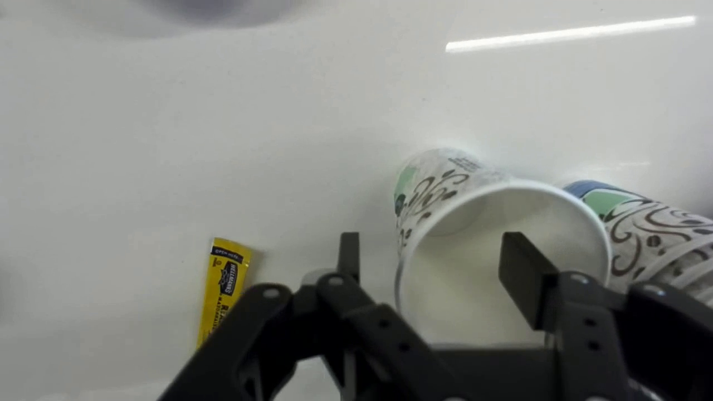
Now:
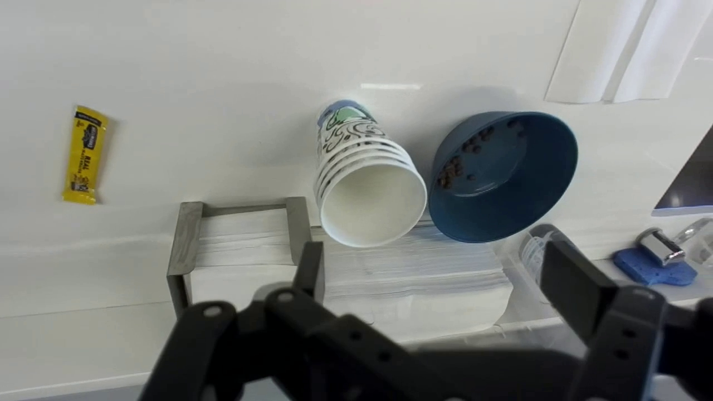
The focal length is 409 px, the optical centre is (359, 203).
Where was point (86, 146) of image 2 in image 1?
[223, 291]
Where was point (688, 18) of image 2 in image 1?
out of view
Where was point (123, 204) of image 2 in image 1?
hidden
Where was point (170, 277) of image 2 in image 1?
out of view
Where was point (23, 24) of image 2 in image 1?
[157, 143]
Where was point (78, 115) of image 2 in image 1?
[214, 250]
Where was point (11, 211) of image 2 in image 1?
[134, 385]
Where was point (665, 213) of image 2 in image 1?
out of view
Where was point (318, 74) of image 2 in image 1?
[537, 151]
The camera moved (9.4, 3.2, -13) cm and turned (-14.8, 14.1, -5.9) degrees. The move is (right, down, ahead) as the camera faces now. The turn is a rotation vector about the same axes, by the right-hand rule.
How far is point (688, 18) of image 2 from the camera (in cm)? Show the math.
In image 1: out of view, so can't triangulate
Depth ≈ 44.1 cm
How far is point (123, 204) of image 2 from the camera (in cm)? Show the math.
In image 1: hidden, so can't triangulate
Depth ≈ 44.2 cm
